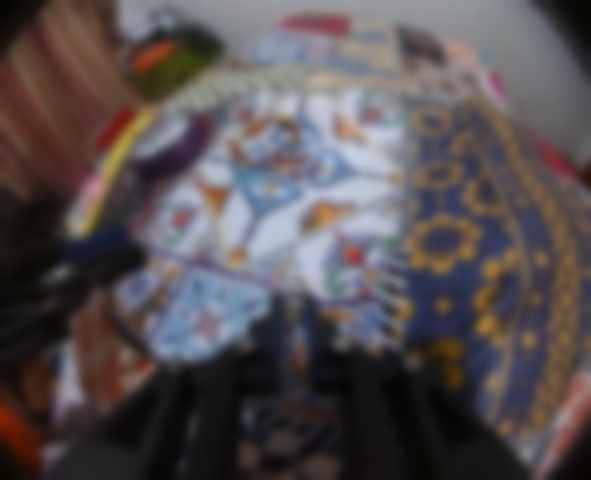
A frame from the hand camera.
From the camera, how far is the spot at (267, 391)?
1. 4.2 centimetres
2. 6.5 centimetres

2

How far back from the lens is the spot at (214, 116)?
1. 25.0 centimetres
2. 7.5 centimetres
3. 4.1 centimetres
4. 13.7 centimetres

1

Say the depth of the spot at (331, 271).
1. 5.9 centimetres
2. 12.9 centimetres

2

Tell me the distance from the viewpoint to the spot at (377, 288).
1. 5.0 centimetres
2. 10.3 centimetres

2

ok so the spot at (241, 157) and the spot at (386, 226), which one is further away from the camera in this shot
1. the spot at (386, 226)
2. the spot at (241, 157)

2

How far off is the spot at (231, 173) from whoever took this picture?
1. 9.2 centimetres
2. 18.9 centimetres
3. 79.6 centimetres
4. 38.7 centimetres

2

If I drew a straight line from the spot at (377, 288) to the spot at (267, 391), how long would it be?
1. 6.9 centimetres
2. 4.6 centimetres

1

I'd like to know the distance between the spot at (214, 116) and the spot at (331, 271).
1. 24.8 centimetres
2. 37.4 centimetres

1

